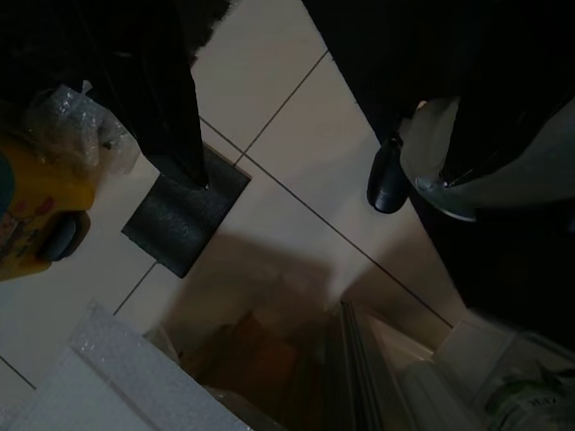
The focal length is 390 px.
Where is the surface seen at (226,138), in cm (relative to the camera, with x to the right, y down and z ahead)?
(-10.7, -13.5, 69.4)

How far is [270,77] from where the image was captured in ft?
2.24

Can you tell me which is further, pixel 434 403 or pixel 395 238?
pixel 395 238

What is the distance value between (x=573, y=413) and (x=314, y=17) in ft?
2.12

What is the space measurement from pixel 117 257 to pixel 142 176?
0.16 metres

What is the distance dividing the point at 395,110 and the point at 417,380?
1.575 feet

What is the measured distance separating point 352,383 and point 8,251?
1.731 ft

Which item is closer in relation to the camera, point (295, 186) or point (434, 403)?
point (434, 403)

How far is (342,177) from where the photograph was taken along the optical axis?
0.68 m

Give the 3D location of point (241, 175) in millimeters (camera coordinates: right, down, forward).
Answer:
(-81, -70, 686)

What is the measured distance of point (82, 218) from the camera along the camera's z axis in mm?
679

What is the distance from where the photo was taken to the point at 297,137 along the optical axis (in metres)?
0.69

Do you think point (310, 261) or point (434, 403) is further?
point (310, 261)

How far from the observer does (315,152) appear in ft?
2.24

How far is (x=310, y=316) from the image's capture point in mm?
698

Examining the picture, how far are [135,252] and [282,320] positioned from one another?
0.964 ft

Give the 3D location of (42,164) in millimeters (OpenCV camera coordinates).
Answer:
(-360, -75, 576)

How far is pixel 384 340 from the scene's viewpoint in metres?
0.46

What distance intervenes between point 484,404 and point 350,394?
97 millimetres

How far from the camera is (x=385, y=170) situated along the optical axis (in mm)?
647

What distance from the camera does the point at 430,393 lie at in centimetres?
28.9
